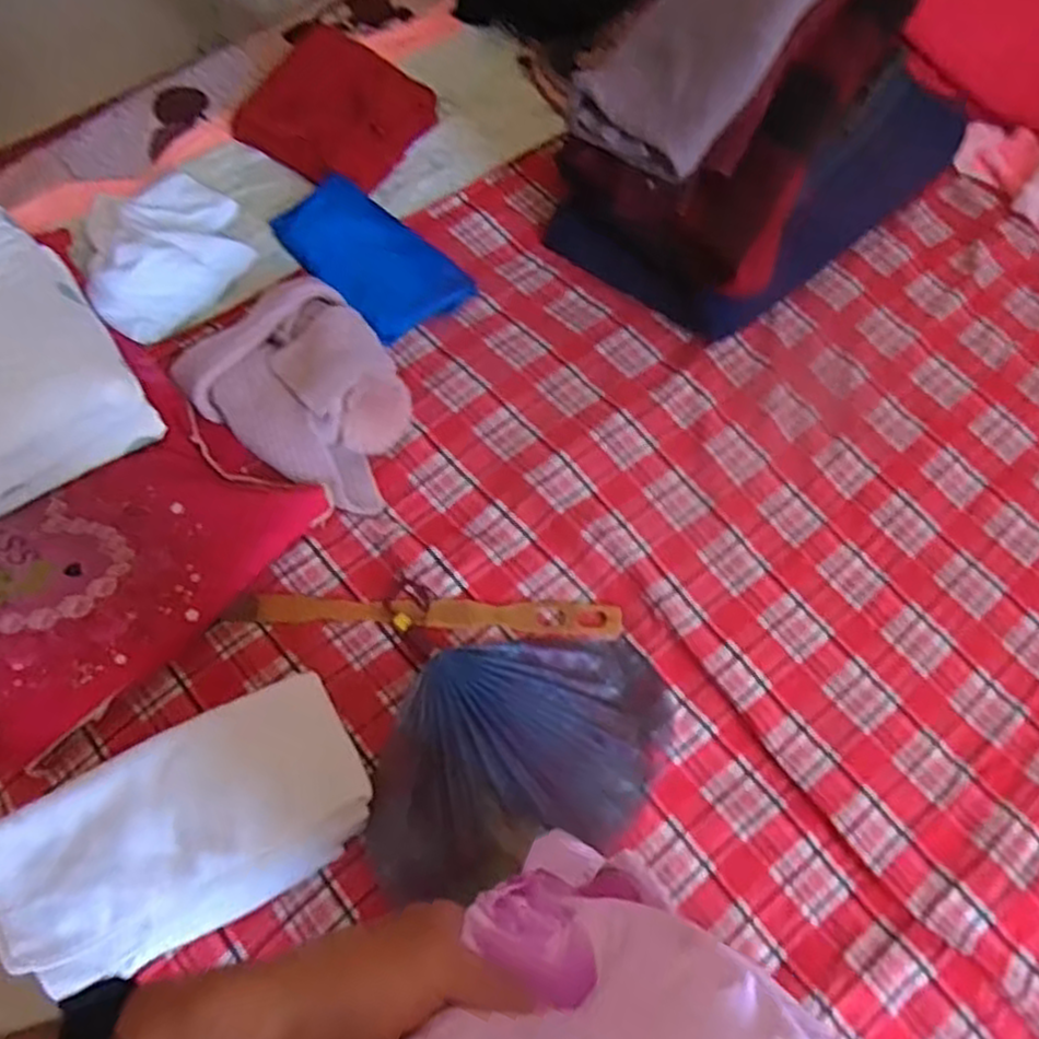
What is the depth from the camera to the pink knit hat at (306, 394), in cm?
106.7
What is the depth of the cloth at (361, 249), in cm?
119.6
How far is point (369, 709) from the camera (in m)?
0.870
